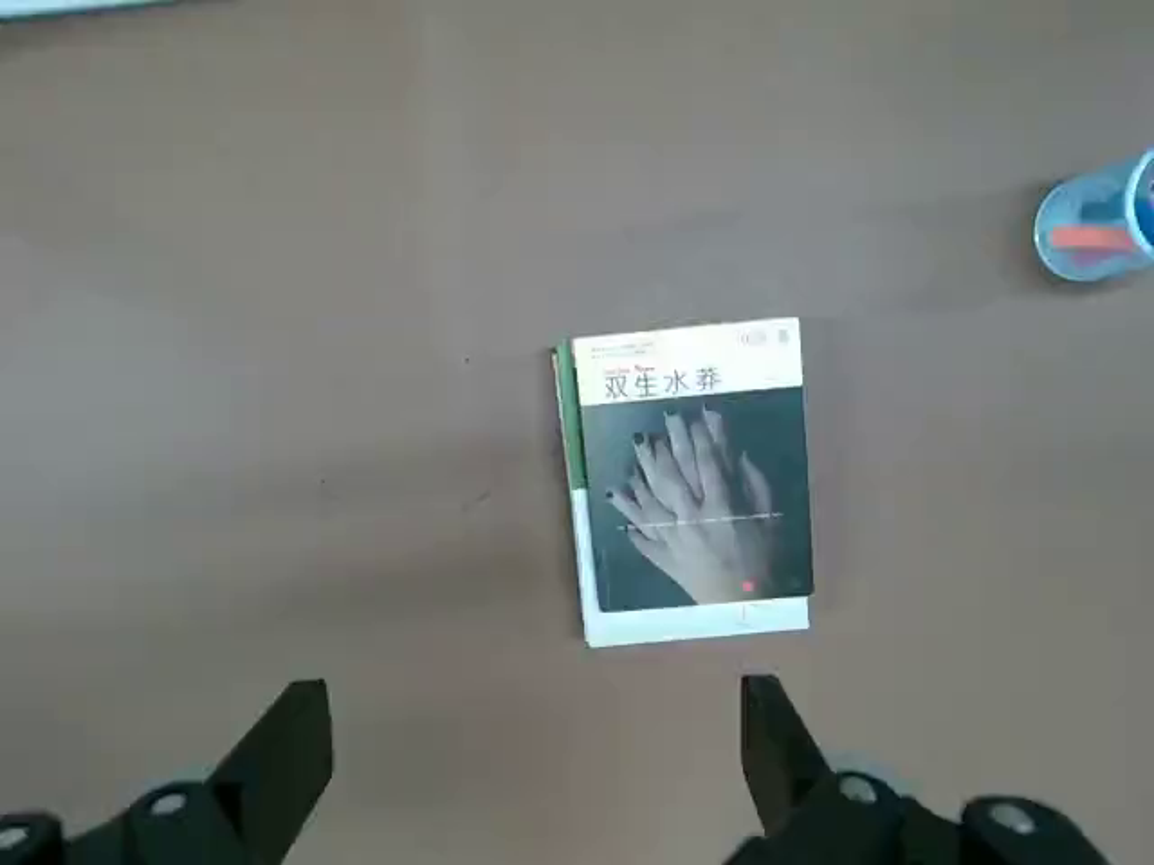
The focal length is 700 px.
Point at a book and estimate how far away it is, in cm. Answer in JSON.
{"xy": [682, 418], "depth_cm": 51.9}
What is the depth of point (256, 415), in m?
0.573
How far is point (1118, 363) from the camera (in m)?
0.569
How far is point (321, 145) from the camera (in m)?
0.555
